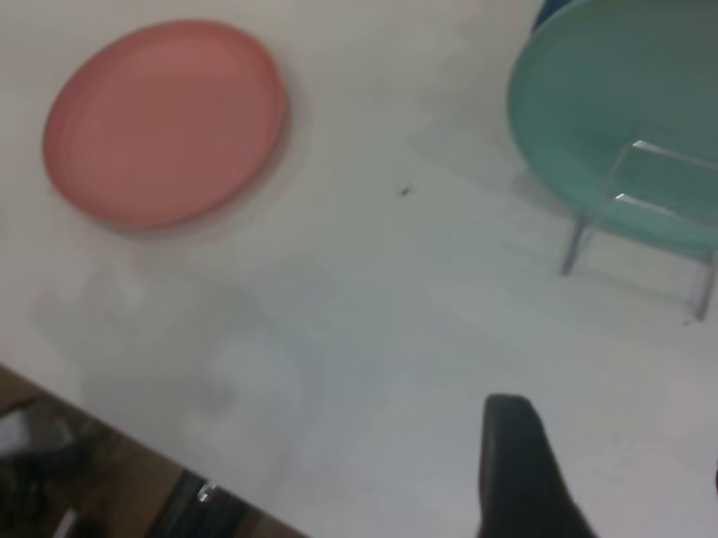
Q1. Guess how far point column 24, row 72 is from the lens.
A. 114.5cm B. 63.6cm C. 370.9cm D. 206.1cm
A1. B

Q2. Give the depth of point column 634, row 215 relative to the camera.
A. 45.1cm B. 95.8cm
A2. A

Q3. Along the camera's optical axis, how much farther is point column 475, row 130 than point column 569, row 445?
A. 7.3cm B. 11.0cm
A3. B

Q4. Could you work out the distance between point column 634, row 215 and point column 24, row 72?
A. 54.3cm B. 211.7cm C. 107.2cm D. 418.1cm
A4. A

Q5. At what distance from the camera does point column 478, row 353 appear?
A. 20.3cm B. 29.9cm C. 64.9cm D. 44.0cm
A5. D

Q6. Along the viewing direction, how far away is point column 380, row 492?
A. 41.5cm B. 22.1cm
A6. A

